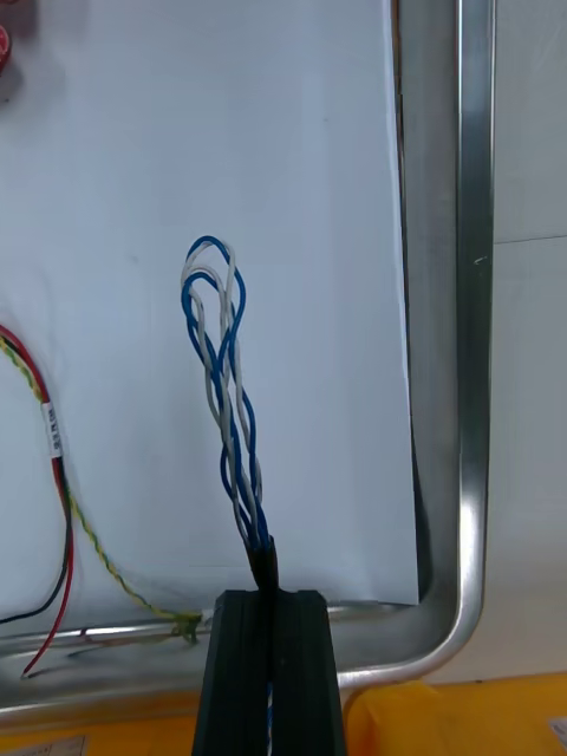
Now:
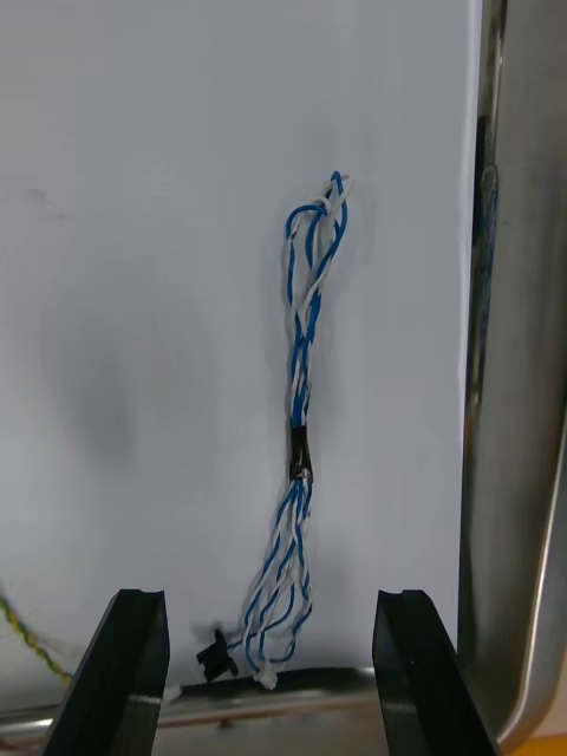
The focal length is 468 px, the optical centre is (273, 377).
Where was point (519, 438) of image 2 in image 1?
[439, 412]
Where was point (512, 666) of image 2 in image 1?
[451, 582]
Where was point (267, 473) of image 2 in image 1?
[277, 442]
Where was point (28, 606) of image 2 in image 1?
[111, 540]
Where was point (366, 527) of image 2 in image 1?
[347, 484]
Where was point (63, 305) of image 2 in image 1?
[149, 328]
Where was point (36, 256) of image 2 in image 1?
[135, 299]
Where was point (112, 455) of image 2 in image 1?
[174, 428]
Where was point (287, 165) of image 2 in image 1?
[287, 244]
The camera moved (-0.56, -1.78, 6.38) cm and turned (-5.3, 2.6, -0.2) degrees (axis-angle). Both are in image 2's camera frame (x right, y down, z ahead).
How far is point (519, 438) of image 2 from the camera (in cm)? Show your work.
In image 1: (439, 412)
Lens distortion: small
Without the rotation = (439, 412) rotated by (5.3, -2.6, 0.2) degrees = (415, 369)
Parallax in x = 415 - 519 = -104 px
Pixels from centre = 415 - 273 = 142 px
Depth = (focal length * move right - pixels from centre * move ahead) / parallax = (468 * (-0.56) - 142 * 6.38) / (-104) = (-262.08 - 905.96) / (-104) = -1168.04 / (-104) = 11.2 cm
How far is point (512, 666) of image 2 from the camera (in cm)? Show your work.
In image 1: (451, 582)
Lens distortion: small
Without the rotation = (451, 582) rotated by (5.3, -2.6, 0.2) degrees = (421, 530)
Parallax in y = 530 - 666 = -136 px
Pixels from centre = 530 - 377 = 153 px
Depth = (focal length * move down - pixels from centre * move ahead) / parallax = (468 * (-1.78) - 153 * 6.38) / (-136) = (-833.04 - 976.14) / (-136) = -1809.18 / (-136) = 13.3 cm
